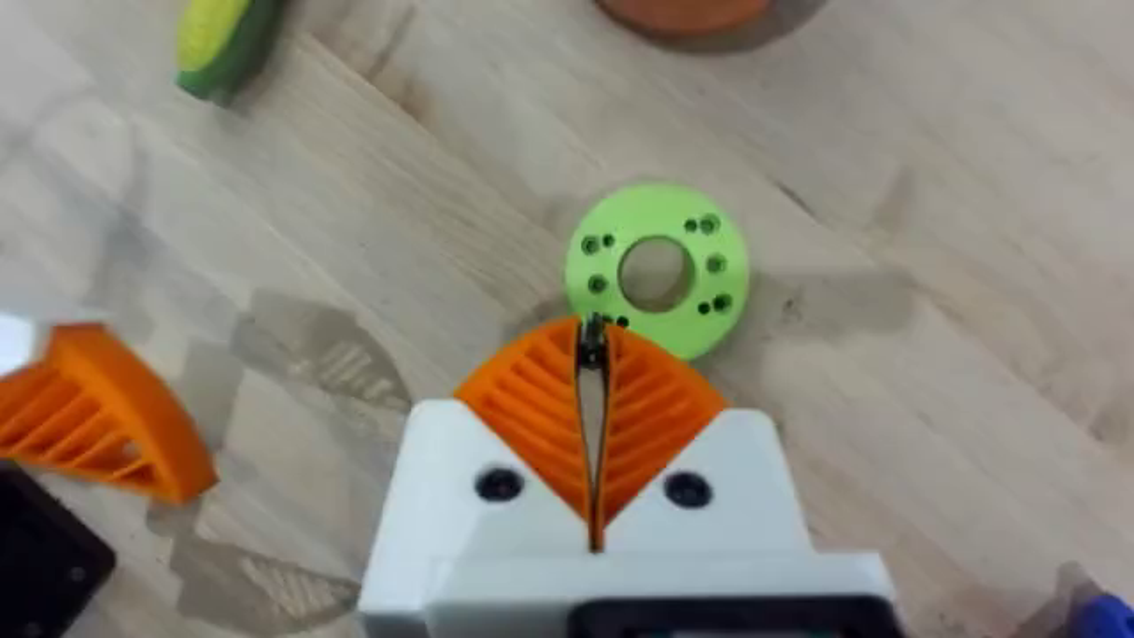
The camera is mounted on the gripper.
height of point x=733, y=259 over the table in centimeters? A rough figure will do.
2 centimeters

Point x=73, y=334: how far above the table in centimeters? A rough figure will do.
17 centimeters

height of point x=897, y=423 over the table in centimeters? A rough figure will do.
0 centimeters

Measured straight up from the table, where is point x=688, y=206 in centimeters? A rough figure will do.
2 centimeters

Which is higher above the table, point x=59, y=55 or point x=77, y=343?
point x=77, y=343

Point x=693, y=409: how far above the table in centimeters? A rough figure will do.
20 centimeters

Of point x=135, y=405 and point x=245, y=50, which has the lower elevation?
point x=245, y=50

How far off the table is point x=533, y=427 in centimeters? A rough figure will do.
21 centimeters

